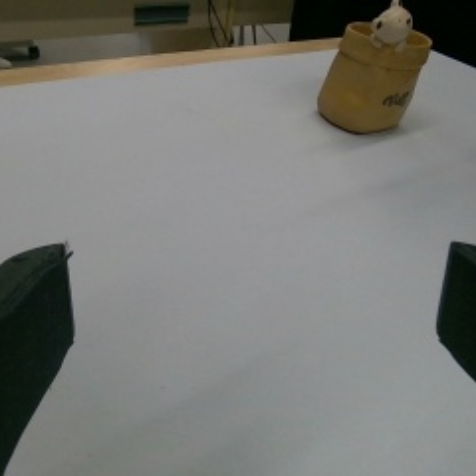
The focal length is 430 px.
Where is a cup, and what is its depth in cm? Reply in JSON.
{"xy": [371, 84], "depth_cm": 35.6}
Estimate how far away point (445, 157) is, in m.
0.367
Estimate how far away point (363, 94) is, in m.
0.362
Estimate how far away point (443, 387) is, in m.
0.194
